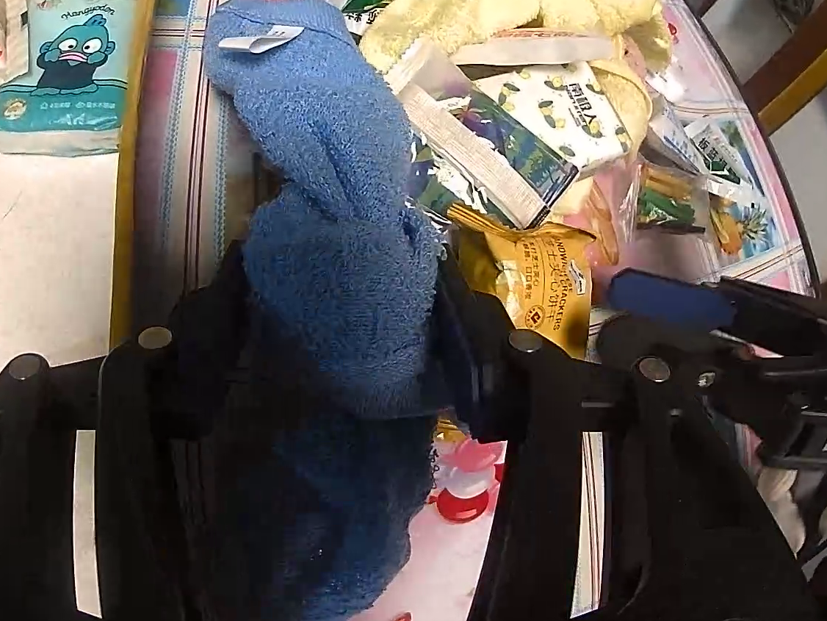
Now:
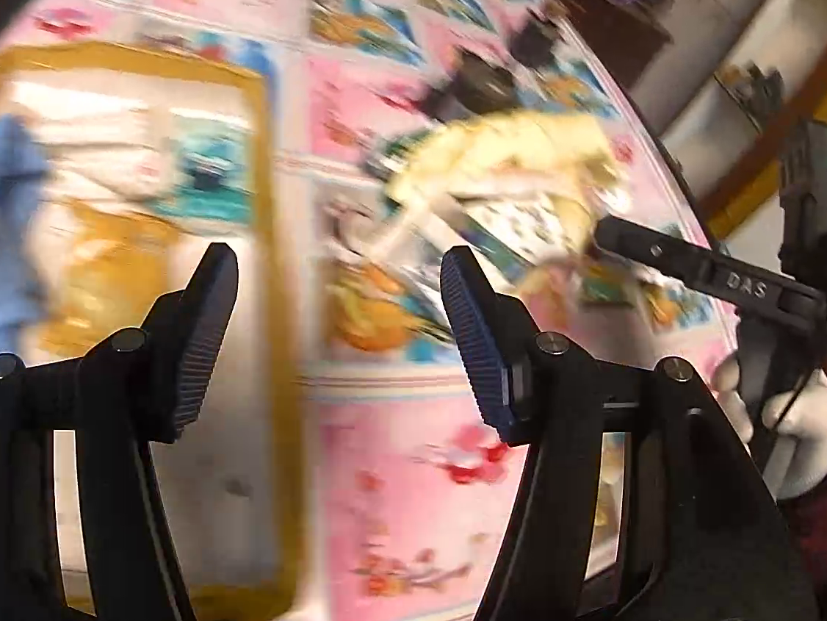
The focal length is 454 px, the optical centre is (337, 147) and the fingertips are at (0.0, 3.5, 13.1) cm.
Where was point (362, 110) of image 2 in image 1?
out of view
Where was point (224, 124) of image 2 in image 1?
out of view
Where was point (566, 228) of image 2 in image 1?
[620, 116]
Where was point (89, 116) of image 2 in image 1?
out of view
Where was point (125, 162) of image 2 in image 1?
out of view
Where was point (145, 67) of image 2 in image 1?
out of view
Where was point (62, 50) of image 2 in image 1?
out of view
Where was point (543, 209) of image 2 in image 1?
[587, 87]
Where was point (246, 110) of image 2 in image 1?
out of view
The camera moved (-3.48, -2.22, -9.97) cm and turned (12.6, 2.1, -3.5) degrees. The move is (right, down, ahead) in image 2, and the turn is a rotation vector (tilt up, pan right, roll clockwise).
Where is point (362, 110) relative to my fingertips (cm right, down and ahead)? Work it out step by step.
In image 1: out of view, so can't triangulate
Depth by eye ≈ 36.9 cm
Right of the camera = (x - centre x) × depth / focal length = (362 - 337) × 36.9 / 454 = 2.0 cm
Down from the camera = (y - centre y) × depth / focal length = (110 - 147) × 36.9 / 454 = -3.0 cm
Offset = (right, down, depth) - fingertips = (2.0, -3.0, 36.9) - (0.0, 3.5, 13.1) = (2.0, -6.5, 23.8) cm
Is that point where the fingertips would close? no
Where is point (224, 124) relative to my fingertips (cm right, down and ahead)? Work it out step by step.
In image 1: out of view, so can't triangulate
Depth by eye ≈ 27.9 cm
Right of the camera ≈ -7.1 cm
Down from the camera ≈ -1.4 cm
Offset = (right, down, depth) - fingertips = (-7.1, -1.4, 27.9) - (0.0, 3.5, 13.1) = (-7.1, -4.9, 14.8) cm
Is that point where the fingertips would close? no
